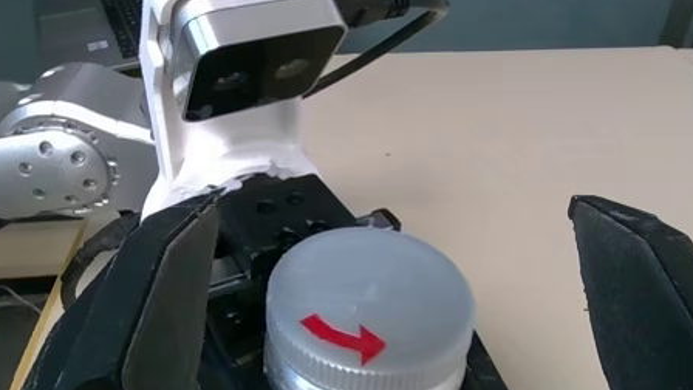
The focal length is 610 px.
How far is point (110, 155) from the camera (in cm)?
22.7
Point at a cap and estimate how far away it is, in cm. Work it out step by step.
Position in the image: (367, 313)
Opposite edges: (266, 312), (472, 312)
Size in pixels = 472 − 266 = 206 px
Physical size ≈ 4.4 cm
Distance from the camera = focal length × physical size / size in pixels = 610 × 4.4 / 206 = 13.0 cm
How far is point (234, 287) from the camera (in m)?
0.159
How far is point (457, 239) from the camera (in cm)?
45.3
